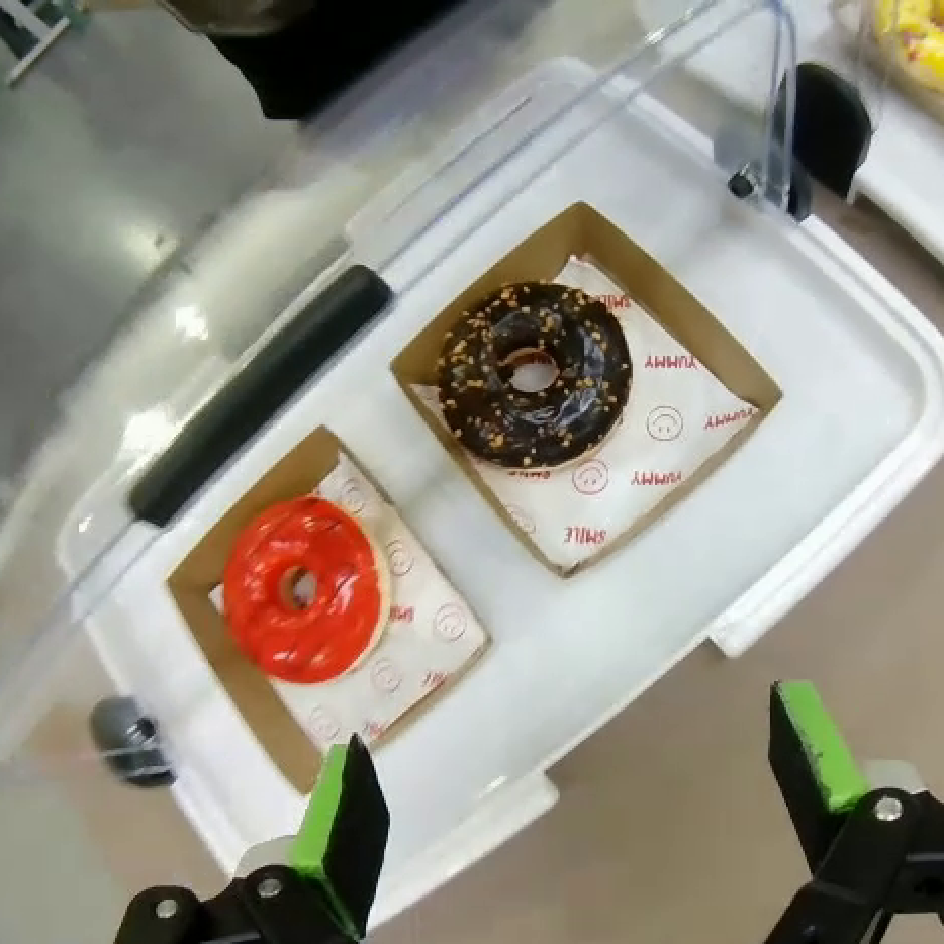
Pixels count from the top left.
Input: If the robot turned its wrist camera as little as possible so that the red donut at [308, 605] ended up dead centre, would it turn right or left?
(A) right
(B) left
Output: B
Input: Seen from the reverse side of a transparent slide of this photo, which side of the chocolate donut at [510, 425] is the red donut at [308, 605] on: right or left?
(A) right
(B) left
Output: A
